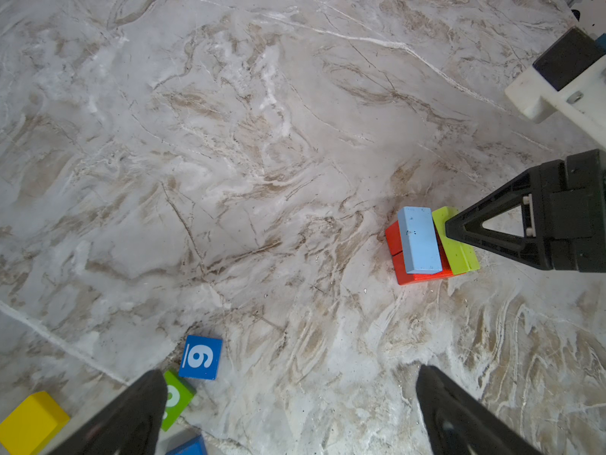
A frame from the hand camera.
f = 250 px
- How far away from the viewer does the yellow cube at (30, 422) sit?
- 17.3 cm
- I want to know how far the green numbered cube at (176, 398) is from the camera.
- 19.4 cm
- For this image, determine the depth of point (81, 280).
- 22.2 cm
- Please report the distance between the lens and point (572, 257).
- 16.8 cm
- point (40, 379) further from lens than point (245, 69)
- no
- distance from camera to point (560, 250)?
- 17.6 cm
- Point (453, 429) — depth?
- 7.3 cm
